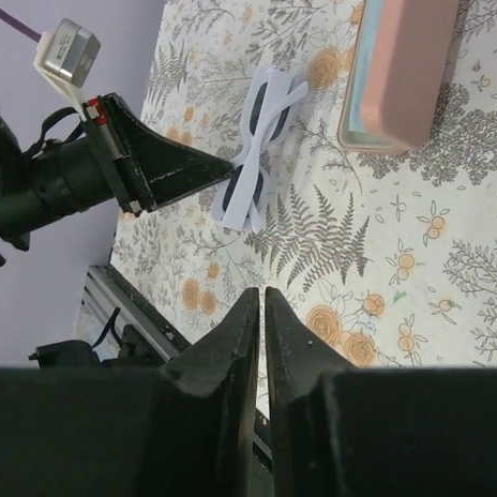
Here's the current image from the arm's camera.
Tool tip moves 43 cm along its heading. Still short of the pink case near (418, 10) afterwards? No.
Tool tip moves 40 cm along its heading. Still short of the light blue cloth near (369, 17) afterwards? No.
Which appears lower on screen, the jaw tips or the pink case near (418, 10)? The jaw tips.
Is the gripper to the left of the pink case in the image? Yes.
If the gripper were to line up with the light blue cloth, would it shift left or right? Right.
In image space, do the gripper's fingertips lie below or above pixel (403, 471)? Above.
